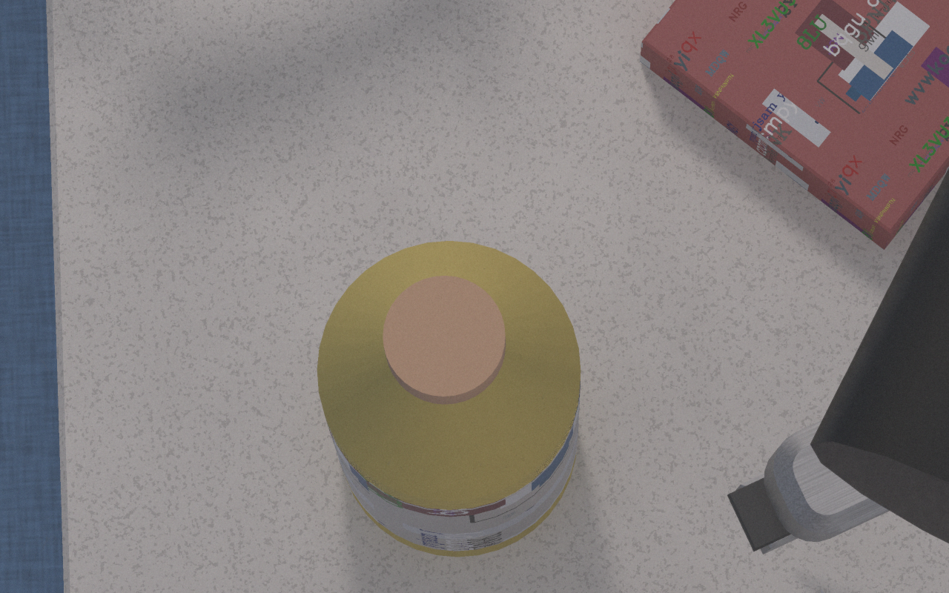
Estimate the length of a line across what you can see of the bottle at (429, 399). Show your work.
Actual size ≈ 6.6 cm
Endpoints: (320, 399), (579, 399)
Apparent size = 579 − 320 = 259 px
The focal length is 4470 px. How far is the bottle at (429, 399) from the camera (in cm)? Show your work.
Distance from the camera = focal length × actual size ÷ apparent size = 4470 × 6.6 ÷ 259 = 113.9 cm
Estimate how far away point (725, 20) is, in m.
1.259
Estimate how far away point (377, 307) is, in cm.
112.8
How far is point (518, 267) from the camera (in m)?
1.146
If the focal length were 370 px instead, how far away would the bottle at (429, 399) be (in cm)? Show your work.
Distance from the camera = focal length × actual size ÷ apparent size = 370 × 6.6 ÷ 259 = 9.4 cm
